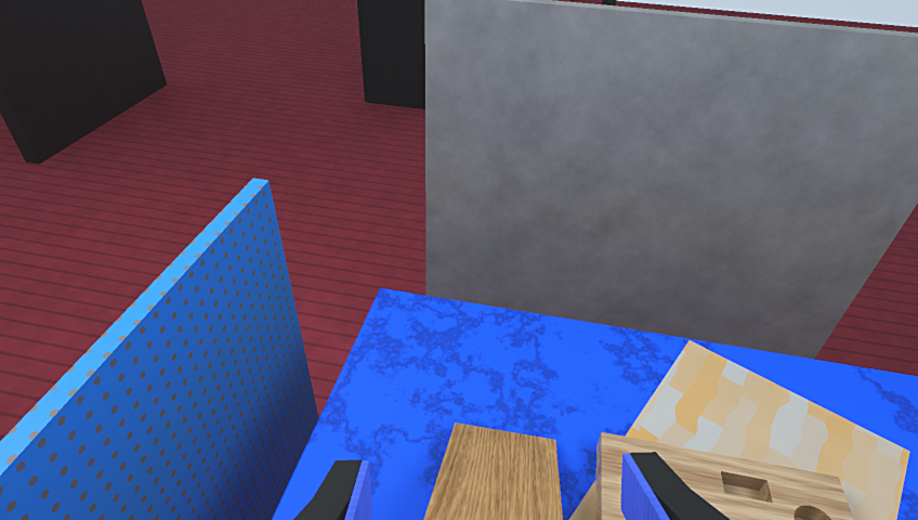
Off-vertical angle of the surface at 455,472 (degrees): 60
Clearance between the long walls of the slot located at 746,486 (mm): 22
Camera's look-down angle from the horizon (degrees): 39
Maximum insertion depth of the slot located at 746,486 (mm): 19
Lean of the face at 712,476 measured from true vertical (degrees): 90
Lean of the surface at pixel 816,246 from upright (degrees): 0
